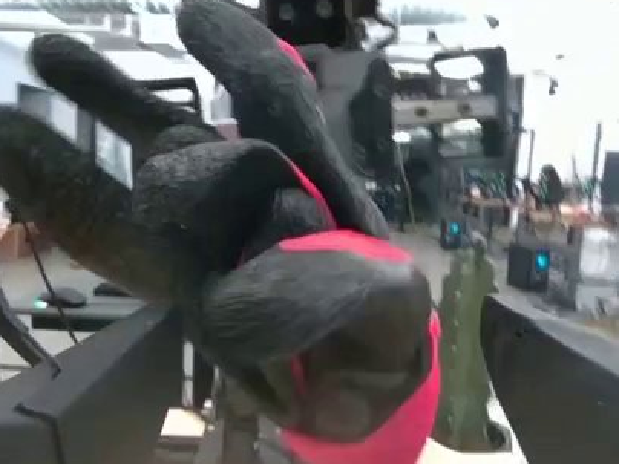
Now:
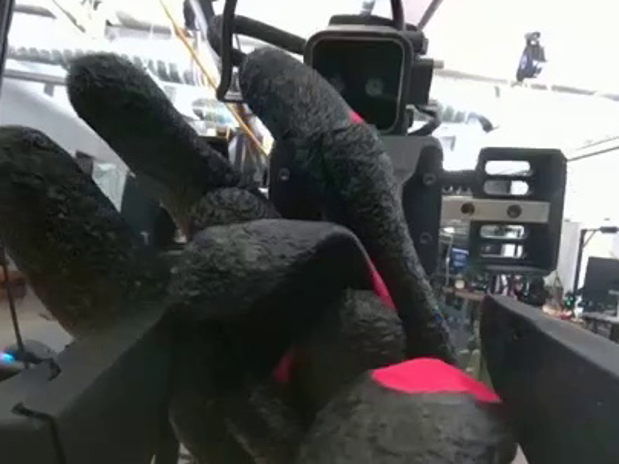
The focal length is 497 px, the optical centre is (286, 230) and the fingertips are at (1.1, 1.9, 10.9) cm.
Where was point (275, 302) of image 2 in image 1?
[212, 205]
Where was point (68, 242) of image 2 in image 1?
[57, 190]
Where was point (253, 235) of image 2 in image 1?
[184, 156]
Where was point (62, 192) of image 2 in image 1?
[42, 150]
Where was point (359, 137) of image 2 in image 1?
[277, 63]
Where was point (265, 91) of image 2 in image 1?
[197, 36]
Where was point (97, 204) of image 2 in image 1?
[72, 155]
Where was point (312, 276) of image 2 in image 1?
[240, 181]
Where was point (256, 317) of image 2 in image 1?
[204, 223]
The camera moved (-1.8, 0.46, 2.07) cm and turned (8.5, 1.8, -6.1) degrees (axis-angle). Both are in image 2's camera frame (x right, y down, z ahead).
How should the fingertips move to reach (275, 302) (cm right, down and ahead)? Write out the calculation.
Same point in image 1: (212, 205)
Lens distortion: small
Without the rotation = (212, 205) rotated by (-8.5, -1.8, 6.1) degrees = (195, 270)
Shift in x = 195 - 275 = -80 px
Pixels from centre = 195 - 286 = -91 px
Depth = (focal length · move right - pixels from centre · move ahead) / shift = (497 · (-1.8) - (-91) · 2.07) / (-80) = (-894.6 - (-188.37)) / (-80) = -706.23 / (-80) = 8.8 cm
Right of the camera = (x - centre x) · depth / focal length = (275 - 286) · 8.8 / 497 = -0.2 cm
Down from the camera = (y - centre y) · depth / focal length = (302 - 230) · 8.8 / 497 = 1.3 cm
From the fingertips = (right, down, depth) - fingertips = (-0.2, 1.3, 8.8) - (1.1, 1.9, 10.9) = (-1.3, -0.6, -2.1) cm
Between the fingers? maybe
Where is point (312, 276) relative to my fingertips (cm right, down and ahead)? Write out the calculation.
Same point in image 1: (240, 181)
Lens distortion: small
Without the rotation = (240, 181) rotated by (-8.5, -1.8, 6.1) degrees = (226, 249)
Shift in x = 226 - 312 = -86 px
Pixels from centre = 226 - 286 = -60 px
Depth = (focal length · move right - pixels from centre · move ahead) / shift = (497 · (-1.8) - (-60) · 2.07) / (-86) = (-894.6 - (-124.2)) / (-86) = -770.4 / (-86) = 9.0 cm
Right of the camera = (x - centre x) · depth / focal length = (312 - 286) · 9.0 / 497 = 0.5 cm
Down from the camera = (y - centre y) · depth / focal length = (276 - 230) · 9.0 / 497 = 0.8 cm
From the fingertips = (right, down, depth) - fingertips = (0.5, 0.8, 9.0) - (1.1, 1.9, 10.9) = (-0.6, -1.1, -1.9) cm
Between the fingers? maybe
